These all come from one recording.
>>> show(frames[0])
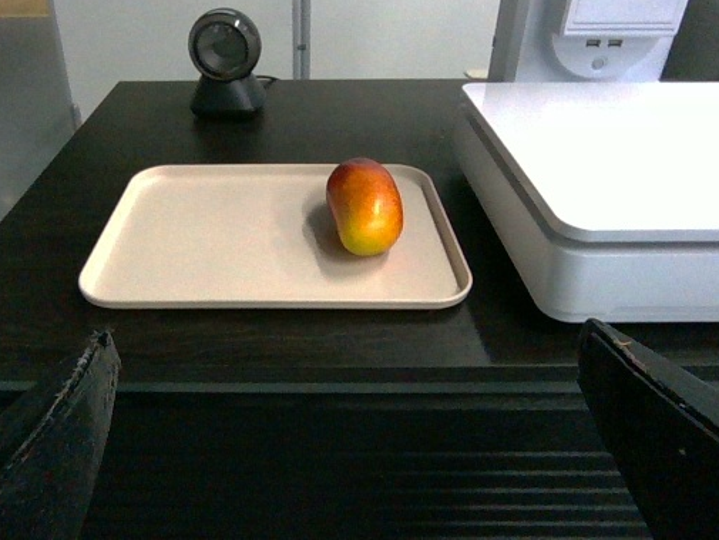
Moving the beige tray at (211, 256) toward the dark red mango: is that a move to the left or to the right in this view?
right
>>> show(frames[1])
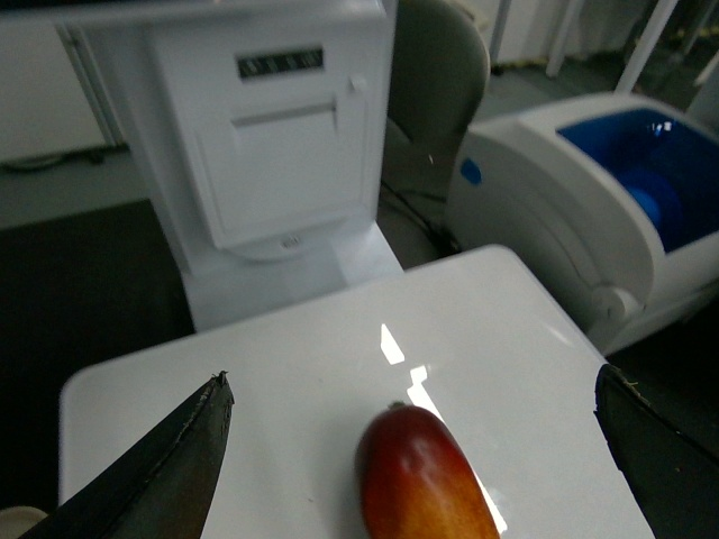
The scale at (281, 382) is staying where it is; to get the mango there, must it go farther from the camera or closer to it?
farther
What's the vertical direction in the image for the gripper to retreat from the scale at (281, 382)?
up
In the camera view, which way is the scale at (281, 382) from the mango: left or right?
left
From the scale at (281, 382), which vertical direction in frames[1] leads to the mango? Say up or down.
down
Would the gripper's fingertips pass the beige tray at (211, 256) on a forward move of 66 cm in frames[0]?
yep
